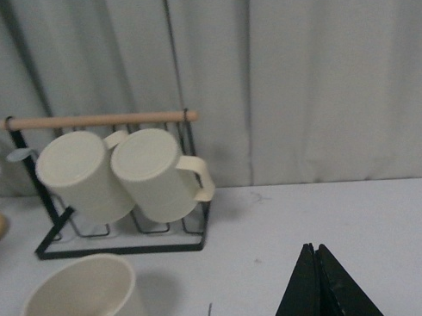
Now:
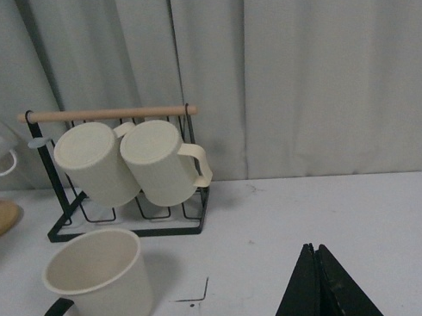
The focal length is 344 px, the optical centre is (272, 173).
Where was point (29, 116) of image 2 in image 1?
[10, 123]
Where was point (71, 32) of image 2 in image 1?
[55, 28]
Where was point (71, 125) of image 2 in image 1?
[59, 132]
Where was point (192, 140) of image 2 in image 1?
[192, 147]
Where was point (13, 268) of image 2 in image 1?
out of view
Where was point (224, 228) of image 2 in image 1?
[228, 244]
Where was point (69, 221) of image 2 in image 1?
[58, 236]
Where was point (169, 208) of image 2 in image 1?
[167, 223]
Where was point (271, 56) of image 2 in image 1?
[280, 54]
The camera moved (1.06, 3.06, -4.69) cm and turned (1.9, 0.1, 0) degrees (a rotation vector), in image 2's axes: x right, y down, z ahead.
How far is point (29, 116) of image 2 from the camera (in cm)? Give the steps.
Same point in image 1: (10, 123)
Lens distortion: small
Without the rotation = (10, 123) rotated by (-1.9, -0.1, 0) degrees = (10, 135)
Shift in x = 10 - 29 = -19 px
Pixels from centre = 10 - 272 = -262 px
Depth = (focal length · move right - pixels from centre · move ahead) / shift = (344 · 1.06 - (-262) · (-4.69)) / (-19) = (364.64 - 1228.78) / (-19) = -864.14 / (-19) = 45.5 cm
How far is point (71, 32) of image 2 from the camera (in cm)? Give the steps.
Same point in image 1: (55, 28)
Lens distortion: small
Without the rotation = (55, 28) rotated by (-1.9, -0.1, 0) degrees = (57, 41)
Shift in x = 57 - 71 = -14 px
Pixels from centre = 57 - 272 = -215 px
Depth = (focal length · move right - pixels from centre · move ahead) / shift = (344 · 1.06 - (-215) · (-4.69)) / (-14) = (364.64 - 1008.35) / (-14) = -643.71 / (-14) = 46.0 cm
